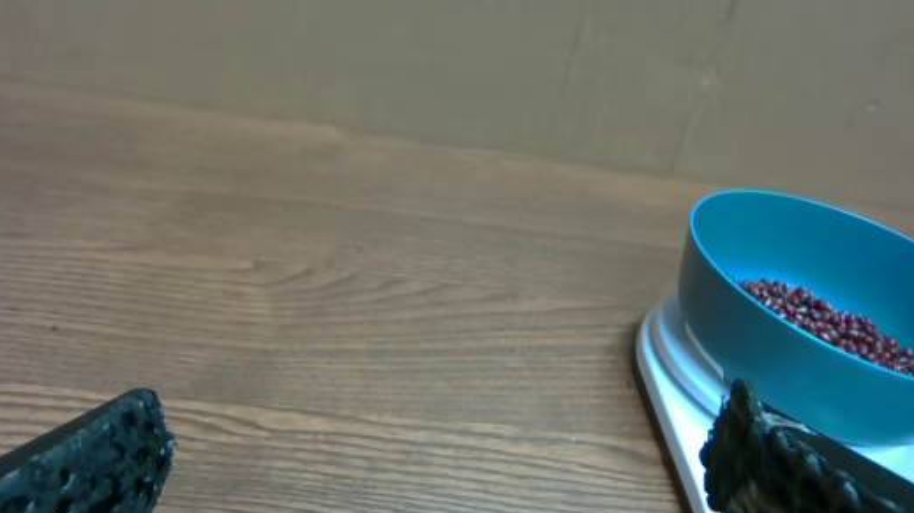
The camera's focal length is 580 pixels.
Query: Side offset from my fingertips to the bowl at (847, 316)? [metres] Roughly is fine.
Result: Right 0.25m.
Query: If the end effector travels 0.3m straight along where it's pointed, does it stop short of the bowl? (Y/N)
Result: N.
